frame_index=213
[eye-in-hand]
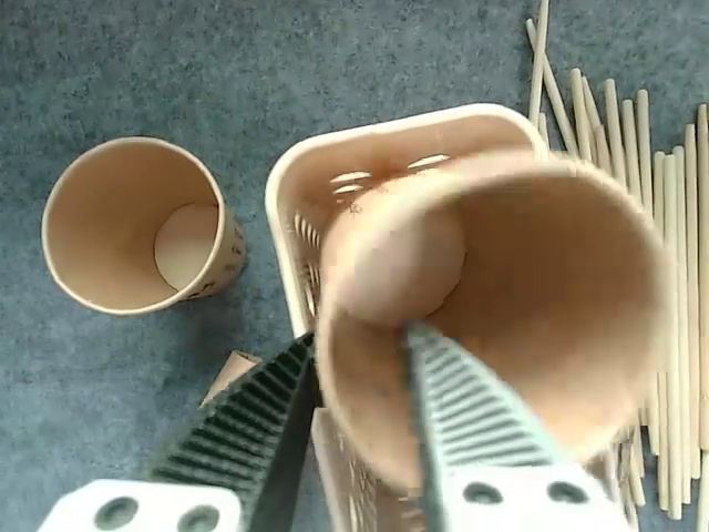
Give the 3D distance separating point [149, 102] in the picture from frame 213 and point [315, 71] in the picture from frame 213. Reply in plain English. The estimated distance from point [315, 71] in the picture from frame 213 to point [149, 102] in the picture from frame 213 is 4.0 in.
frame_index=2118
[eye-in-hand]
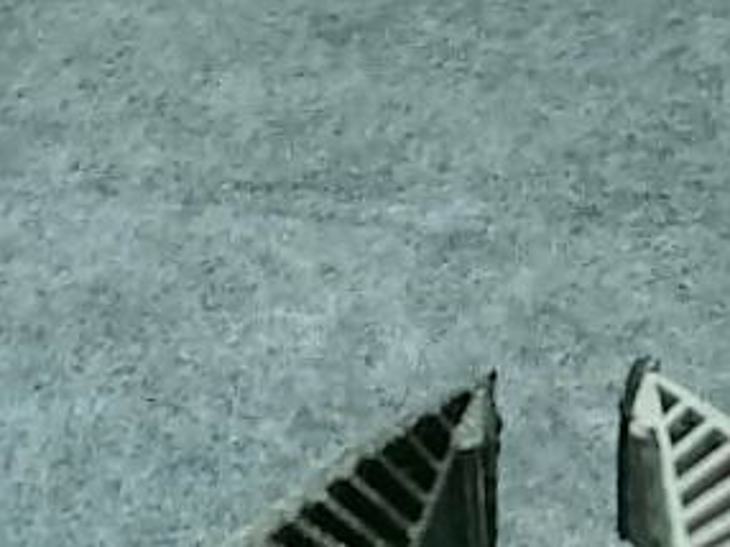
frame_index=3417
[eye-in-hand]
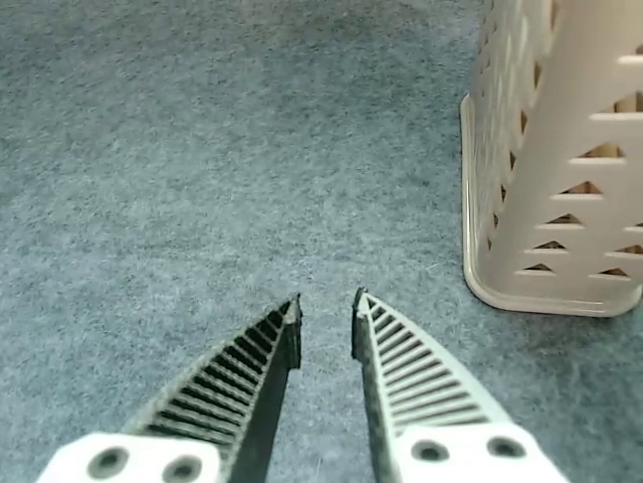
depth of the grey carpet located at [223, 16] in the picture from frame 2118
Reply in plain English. The image puts the grey carpet located at [223, 16] in the picture from frame 2118 at a depth of 11.0 in.
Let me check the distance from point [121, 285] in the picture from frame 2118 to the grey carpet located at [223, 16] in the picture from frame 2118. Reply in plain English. Taking depth into account, point [121, 285] in the picture from frame 2118 and the grey carpet located at [223, 16] in the picture from frame 2118 are 2.9 in apart.
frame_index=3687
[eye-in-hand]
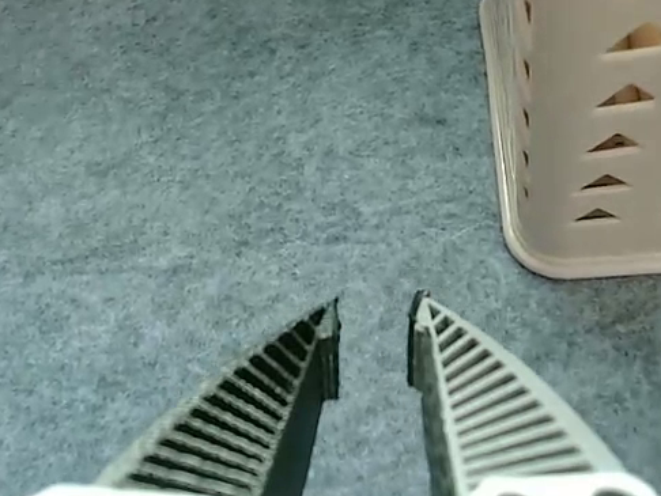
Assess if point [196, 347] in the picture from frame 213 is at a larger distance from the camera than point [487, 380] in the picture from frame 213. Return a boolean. True
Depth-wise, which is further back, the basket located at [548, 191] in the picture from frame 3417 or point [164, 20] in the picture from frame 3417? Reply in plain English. Out of the basket located at [548, 191] in the picture from frame 3417 and point [164, 20] in the picture from frame 3417, the one further from the camera is point [164, 20] in the picture from frame 3417.
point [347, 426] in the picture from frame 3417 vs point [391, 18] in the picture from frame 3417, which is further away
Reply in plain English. In terms of distance to the camera, between point [347, 426] in the picture from frame 3417 and point [391, 18] in the picture from frame 3417 the larger belongs to point [391, 18] in the picture from frame 3417.
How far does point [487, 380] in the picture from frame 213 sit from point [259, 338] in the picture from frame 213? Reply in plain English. As the crow flies, point [259, 338] in the picture from frame 213 to point [487, 380] in the picture from frame 213 is 8.1 in.
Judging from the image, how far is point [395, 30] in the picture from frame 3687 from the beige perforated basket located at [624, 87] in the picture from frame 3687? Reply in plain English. The actual distance between point [395, 30] in the picture from frame 3687 and the beige perforated basket located at [624, 87] in the picture from frame 3687 is close to 6.2 in.
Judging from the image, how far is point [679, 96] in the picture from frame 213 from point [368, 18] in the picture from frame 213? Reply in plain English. Measured point to point, point [679, 96] in the picture from frame 213 and point [368, 18] in the picture from frame 213 are 7.4 in apart.
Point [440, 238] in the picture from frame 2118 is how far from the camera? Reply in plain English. Looking through the camera, point [440, 238] in the picture from frame 2118 is about 8.9 in away.
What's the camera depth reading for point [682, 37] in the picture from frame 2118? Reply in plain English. Relative to the camera, point [682, 37] in the picture from frame 2118 sits at a depth of 9.1 in.
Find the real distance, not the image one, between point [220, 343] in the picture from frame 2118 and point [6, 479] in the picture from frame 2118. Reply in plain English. Going straight from point [220, 343] in the picture from frame 2118 to point [6, 479] in the picture from frame 2118 covers 1.8 in.
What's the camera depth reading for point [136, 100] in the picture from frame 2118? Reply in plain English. The depth of point [136, 100] in the picture from frame 2118 is 10.8 in.
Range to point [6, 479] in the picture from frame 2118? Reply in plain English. In camera coordinates, point [6, 479] in the picture from frame 2118 has a depth of 9.0 in.
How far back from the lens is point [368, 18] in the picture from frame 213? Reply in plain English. Seen from the camera, point [368, 18] in the picture from frame 213 lies at a depth of 11.8 in.
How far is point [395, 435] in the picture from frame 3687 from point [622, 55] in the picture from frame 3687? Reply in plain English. The distance of point [395, 435] in the picture from frame 3687 from point [622, 55] in the picture from frame 3687 is about 4.6 in.
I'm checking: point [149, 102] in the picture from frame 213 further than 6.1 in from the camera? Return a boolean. True
